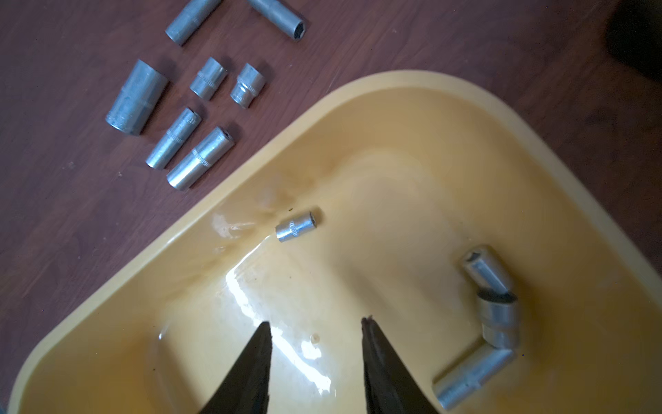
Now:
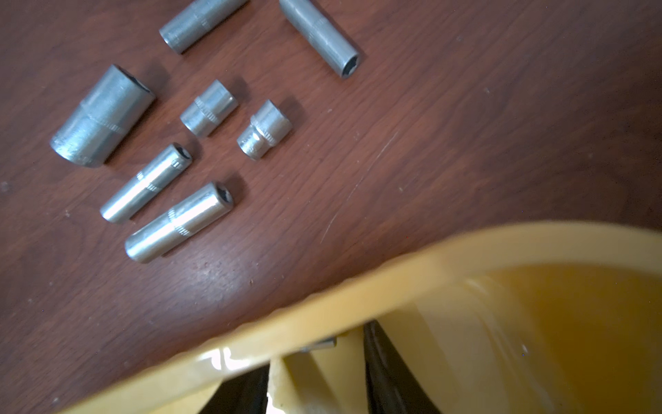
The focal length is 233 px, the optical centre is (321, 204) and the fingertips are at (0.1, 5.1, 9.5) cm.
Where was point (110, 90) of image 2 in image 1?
[140, 76]
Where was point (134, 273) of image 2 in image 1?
[174, 203]
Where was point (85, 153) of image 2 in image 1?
[129, 124]
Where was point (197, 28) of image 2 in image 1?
[190, 24]
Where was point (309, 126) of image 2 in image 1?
[278, 79]
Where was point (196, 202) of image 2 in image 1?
[209, 141]
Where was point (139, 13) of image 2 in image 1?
[147, 22]
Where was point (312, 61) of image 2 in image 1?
[274, 33]
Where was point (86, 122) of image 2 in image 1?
[127, 101]
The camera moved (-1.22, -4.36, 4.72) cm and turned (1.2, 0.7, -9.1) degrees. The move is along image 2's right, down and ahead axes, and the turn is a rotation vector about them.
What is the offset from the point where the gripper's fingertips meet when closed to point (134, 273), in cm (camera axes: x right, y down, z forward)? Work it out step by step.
In image 1: (174, 203)
Lens distortion: small
Without the rotation = (174, 203) rotated by (-1.2, -0.7, 9.1) degrees = (172, 184)
Shift in y = 184 - 273 = -89 px
Pixels from centre = 184 - 204 = -20 px
Depth = (focal length · move down - pixels from centre · move ahead) / shift = (233 · (-4.36) - (-20) · 4.72) / (-89) = (-1015.88 - (-94.4)) / (-89) = -921.48 / (-89) = 10.4 cm
Right of the camera ≈ -8.4 cm
Down from the camera ≈ 2.9 cm
From the fingertips = (right, down, depth) - fingertips = (-8.4, 2.9, 10.4) - (0.1, 5.1, 9.5) = (-8.5, -2.2, 0.9) cm
Between the fingers? no
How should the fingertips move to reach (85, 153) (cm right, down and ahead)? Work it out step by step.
In image 1: (129, 124)
Lens distortion: small
Without the rotation = (129, 124) rotated by (-1.2, -0.7, 9.1) degrees = (141, 99)
Shift in x = 141 - 85 = 56 px
Pixels from centre = 141 - 321 = -180 px
Depth = (focal length · move right - pixels from centre · move ahead) / shift = (233 · (-1.22) - (-180) · 4.72) / 56 = (-284.26 - (-849.6)) / 56 = 565.34 / 56 = 10.1 cm
Right of the camera ≈ -10.3 cm
Down from the camera ≈ -2.0 cm
From the fingertips = (right, down, depth) - fingertips = (-10.3, -2.0, 10.1) - (0.1, 5.1, 9.5) = (-10.4, -7.1, 0.6) cm
Between the fingers? no
